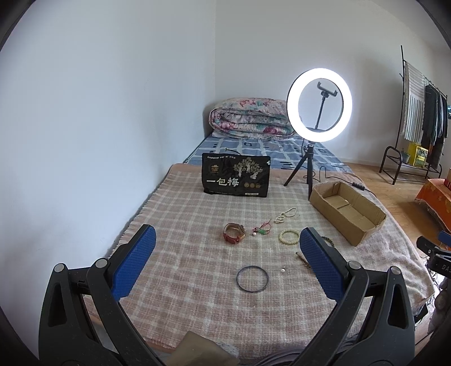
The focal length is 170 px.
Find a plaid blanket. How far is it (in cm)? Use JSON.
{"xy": [185, 288], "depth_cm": 30.7}
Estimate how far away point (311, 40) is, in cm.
123.5
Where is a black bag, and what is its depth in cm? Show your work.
Position in the image: (226, 173)
Edges: (202, 172), (268, 176)
Size in pixels = √((268 − 202)² + (176 − 172)²) = 66 px
Actual size ≈ 23.5 cm
Depth = focal length × actual size / size in pixels = 170 × 23.5 / 66 = 60.5 cm
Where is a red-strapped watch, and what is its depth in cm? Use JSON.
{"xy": [241, 233], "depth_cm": 44.4}
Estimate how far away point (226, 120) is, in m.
1.329
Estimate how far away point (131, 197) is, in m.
0.503
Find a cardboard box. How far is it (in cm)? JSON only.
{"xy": [349, 211], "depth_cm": 50.4}
